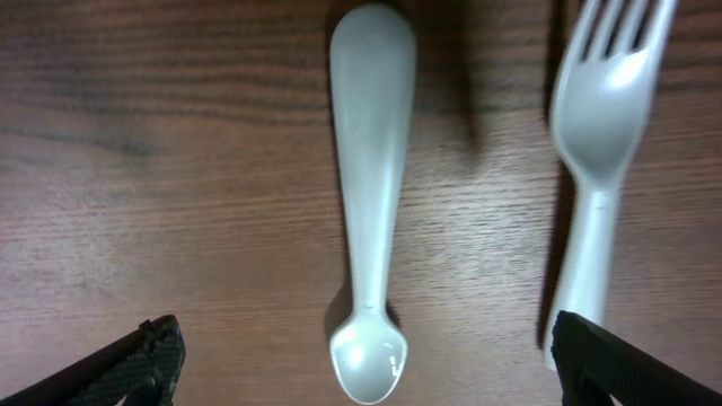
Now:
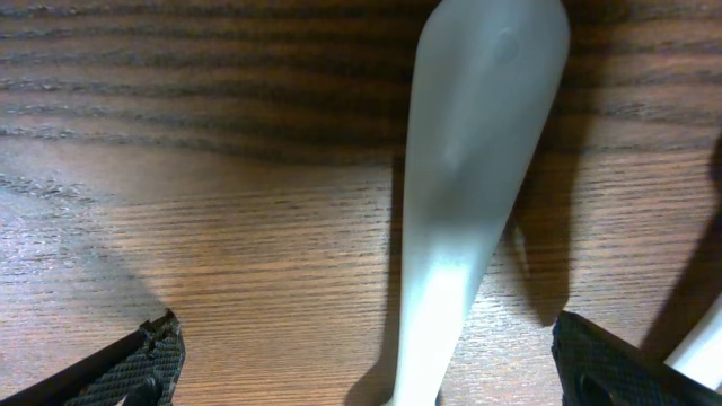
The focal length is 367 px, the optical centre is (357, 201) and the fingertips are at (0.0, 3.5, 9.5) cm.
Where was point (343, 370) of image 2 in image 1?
[320, 290]
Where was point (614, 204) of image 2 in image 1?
[488, 149]
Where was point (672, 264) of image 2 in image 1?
[544, 197]
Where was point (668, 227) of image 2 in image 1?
[530, 167]
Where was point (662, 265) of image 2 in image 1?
[537, 198]
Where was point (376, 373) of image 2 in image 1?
[343, 293]
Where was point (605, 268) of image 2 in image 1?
[496, 200]
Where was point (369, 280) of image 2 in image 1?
[328, 210]
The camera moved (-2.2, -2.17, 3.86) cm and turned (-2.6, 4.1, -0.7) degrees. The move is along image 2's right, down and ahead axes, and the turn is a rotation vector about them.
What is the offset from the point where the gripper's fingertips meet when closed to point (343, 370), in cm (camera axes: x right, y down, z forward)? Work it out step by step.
Match in image 1: (320, 290)
Lens distortion: small
Corrected for the turn = (320, 290) rotated by (2.6, -4.1, 0.7) degrees = (293, 273)
Shift in y = 273 - 370 = -97 px
Pixels from centre = 273 - 201 = 72 px
Depth = (focal length * move down - pixels from centre * move ahead) / shift = (367 * (-2.17) - 72 * 3.86) / (-97) = (-796.39 - 277.92) / (-97) = -1074.31 / (-97) = 11.1 cm
Right of the camera = (x - centre x) * depth / focal length = (343 - 357) * 11.1 / 367 = -0.4 cm
Down from the camera = (y - centre y) * depth / focal length = (370 - 201) * 11.1 / 367 = 5.1 cm
Offset = (right, down, depth) - fingertips = (-0.4, 5.1, 11.1) - (0.0, 3.5, 9.5) = (-0.4, 1.6, 1.6) cm
Between the fingers? no
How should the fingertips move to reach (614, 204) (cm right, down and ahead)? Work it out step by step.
Match in image 1: (488, 149)
Lens distortion: small
Corrected for the turn = (488, 149) rotated by (2.6, -4.1, 0.7) degrees = (461, 135)
Shift in x = 461 - 614 = -153 px
Pixels from centre = 461 - 357 = 104 px
Depth = (focal length * move right - pixels from centre * move ahead) / shift = (367 * (-2.2) - 104 * 3.86) / (-153) = (-807.4 - 401.44) / (-153) = -1208.84 / (-153) = 7.9 cm
Right of the camera = (x - centre x) * depth / focal length = (614 - 357) * 7.9 / 367 = 5.5 cm
Down from the camera = (y - centre y) * depth / focal length = (204 - 201) * 7.9 / 367 = 0.1 cm
Offset = (right, down, depth) - fingertips = (5.5, 0.1, 7.9) - (0.0, 3.5, 9.5) = (5.5, -3.4, -1.6) cm
Between the fingers? no
